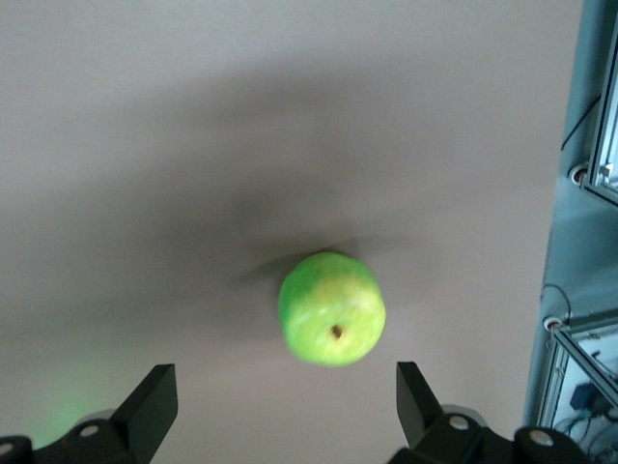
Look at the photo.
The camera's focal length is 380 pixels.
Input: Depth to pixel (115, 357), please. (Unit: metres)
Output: 0.343 metres.
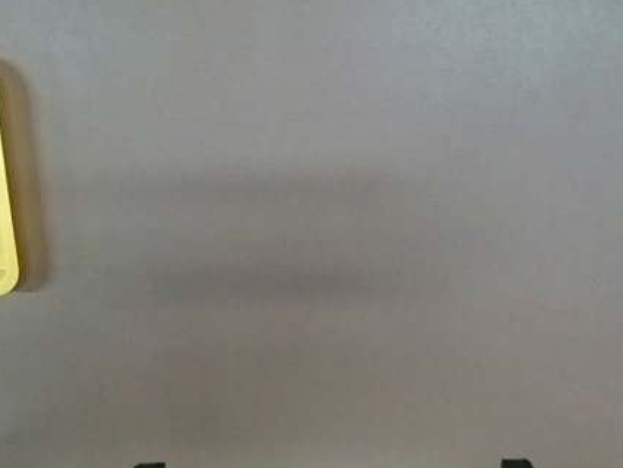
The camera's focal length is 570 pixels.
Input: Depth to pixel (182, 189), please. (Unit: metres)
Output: 0.651 metres.
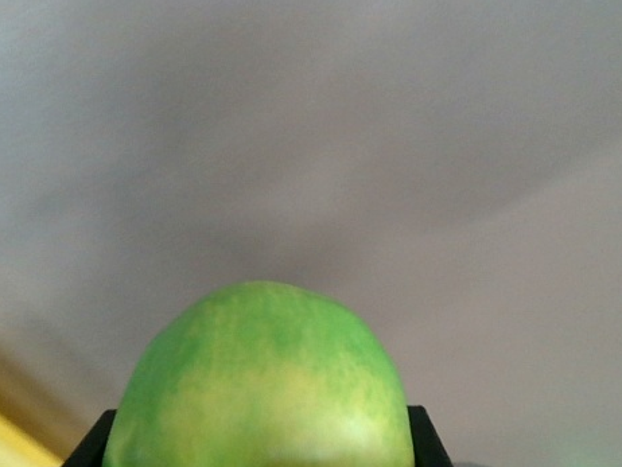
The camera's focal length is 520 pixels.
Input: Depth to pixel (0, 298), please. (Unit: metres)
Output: 0.273 metres.
